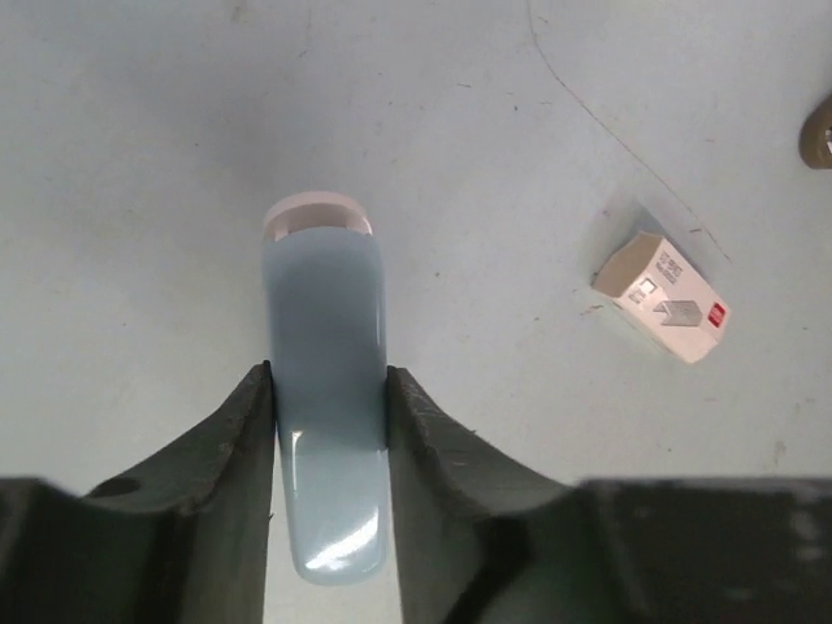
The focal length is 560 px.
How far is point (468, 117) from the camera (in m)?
0.199
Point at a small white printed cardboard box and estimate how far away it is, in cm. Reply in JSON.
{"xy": [650, 280], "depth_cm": 21.3}
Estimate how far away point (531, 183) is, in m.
0.212
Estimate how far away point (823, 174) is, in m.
0.256
